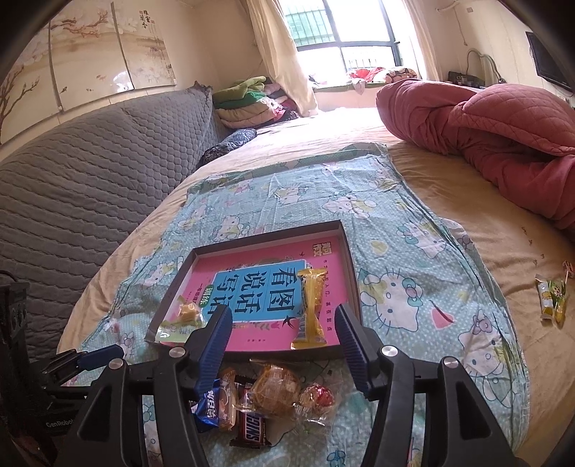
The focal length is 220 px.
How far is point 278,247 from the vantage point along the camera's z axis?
0.402 m

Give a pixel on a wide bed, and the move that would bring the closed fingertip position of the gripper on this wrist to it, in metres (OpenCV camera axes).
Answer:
[449, 200], offset (0.353, -0.146, 0.241)

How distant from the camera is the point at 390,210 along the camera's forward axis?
0.405 metres

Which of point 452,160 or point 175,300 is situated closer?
point 175,300

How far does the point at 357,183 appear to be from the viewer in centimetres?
52.1

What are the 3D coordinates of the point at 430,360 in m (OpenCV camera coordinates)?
(0.155, 0.116, 0.177)

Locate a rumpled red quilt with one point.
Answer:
(484, 132)

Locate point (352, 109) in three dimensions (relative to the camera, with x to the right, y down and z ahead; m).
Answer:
(0.502, -1.064, 1.347)

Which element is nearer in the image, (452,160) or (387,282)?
(387,282)

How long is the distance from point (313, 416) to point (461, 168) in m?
0.696

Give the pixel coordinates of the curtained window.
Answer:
(344, 36)

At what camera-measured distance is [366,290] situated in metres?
0.283

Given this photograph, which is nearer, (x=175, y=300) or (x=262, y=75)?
(x=175, y=300)

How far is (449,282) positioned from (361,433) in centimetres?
22.7

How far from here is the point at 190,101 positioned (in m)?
1.219

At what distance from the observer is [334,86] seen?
2146mm

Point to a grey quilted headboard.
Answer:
(90, 172)

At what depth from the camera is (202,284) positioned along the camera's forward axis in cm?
38.2

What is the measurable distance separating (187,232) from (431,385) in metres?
0.612

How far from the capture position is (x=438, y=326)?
204mm

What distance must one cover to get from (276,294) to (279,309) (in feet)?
0.091
